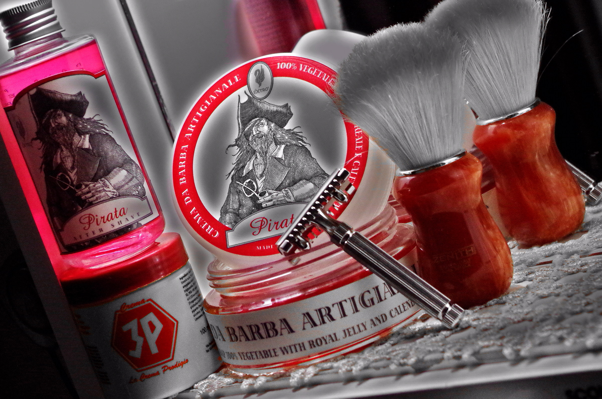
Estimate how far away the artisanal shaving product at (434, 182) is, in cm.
52.5
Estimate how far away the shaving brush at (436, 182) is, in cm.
52.5
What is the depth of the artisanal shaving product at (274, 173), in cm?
55.8
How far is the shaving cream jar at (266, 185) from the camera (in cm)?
55.8
